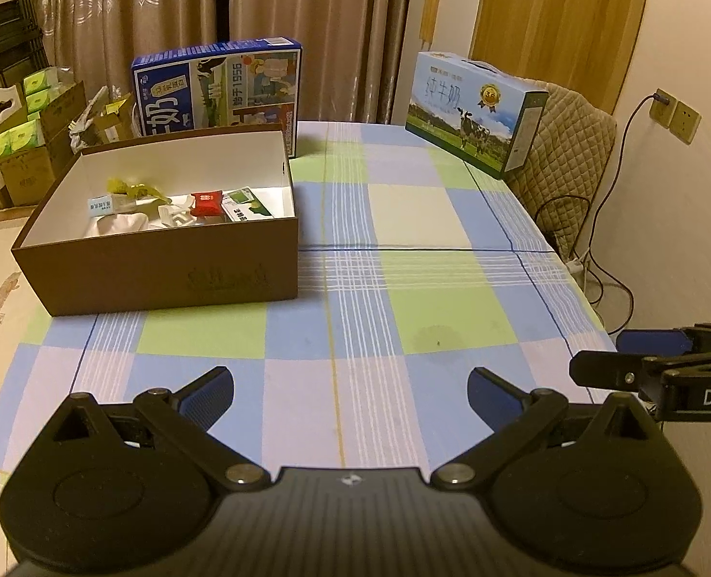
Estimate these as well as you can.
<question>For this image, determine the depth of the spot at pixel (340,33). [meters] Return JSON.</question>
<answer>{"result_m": 1.302}</answer>
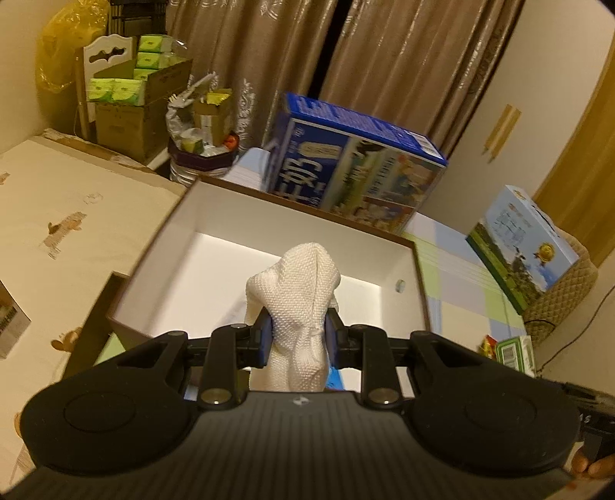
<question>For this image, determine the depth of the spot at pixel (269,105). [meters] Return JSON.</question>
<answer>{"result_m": 1.499}</answer>
